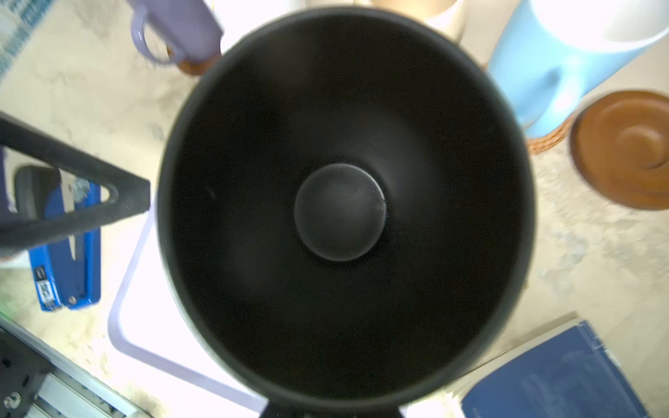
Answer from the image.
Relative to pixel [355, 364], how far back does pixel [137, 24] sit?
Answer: about 16.7 cm
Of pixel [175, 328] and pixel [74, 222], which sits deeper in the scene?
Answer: pixel [175, 328]
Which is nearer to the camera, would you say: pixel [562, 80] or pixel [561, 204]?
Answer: pixel [562, 80]
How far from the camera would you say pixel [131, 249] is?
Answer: about 27.2 cm
